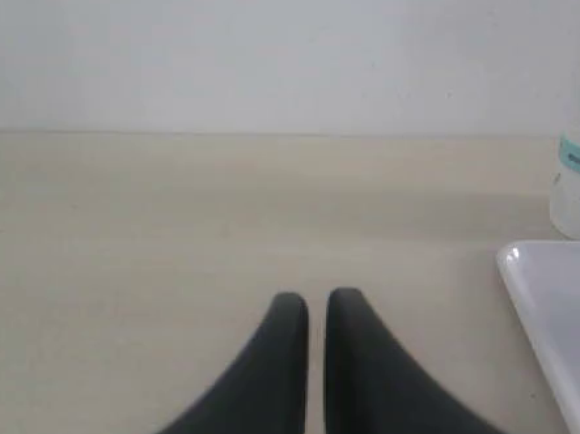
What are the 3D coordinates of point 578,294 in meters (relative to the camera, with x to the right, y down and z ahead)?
(0.200, 0.054, 0.444)

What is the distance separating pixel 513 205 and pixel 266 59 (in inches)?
11.27

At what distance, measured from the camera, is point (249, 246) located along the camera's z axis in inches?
20.08

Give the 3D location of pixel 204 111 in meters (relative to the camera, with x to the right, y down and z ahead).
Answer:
(-0.091, -0.114, 0.695)

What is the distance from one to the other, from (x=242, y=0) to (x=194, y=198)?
20.4 centimetres

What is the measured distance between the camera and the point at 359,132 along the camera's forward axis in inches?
27.41

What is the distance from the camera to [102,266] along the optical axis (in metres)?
0.491

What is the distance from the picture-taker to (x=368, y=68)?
65.7cm

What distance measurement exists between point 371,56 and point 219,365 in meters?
0.380

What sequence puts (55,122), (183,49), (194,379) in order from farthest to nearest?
(55,122) > (183,49) > (194,379)

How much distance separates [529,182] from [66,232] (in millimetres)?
414

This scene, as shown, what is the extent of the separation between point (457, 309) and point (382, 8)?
1.073 feet

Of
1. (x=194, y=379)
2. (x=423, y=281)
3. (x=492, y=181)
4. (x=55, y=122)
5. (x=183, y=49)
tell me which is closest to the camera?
(x=194, y=379)

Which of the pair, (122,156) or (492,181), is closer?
(492,181)

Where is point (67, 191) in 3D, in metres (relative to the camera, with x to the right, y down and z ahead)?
(-0.202, -0.024, 0.597)

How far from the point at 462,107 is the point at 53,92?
43.4cm

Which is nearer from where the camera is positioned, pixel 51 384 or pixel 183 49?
pixel 51 384

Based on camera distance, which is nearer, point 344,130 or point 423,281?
point 423,281

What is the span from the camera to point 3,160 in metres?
0.659

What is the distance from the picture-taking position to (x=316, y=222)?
1.770 feet

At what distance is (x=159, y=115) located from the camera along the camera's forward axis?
70.1cm

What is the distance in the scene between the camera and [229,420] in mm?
74

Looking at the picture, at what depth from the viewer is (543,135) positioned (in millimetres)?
684
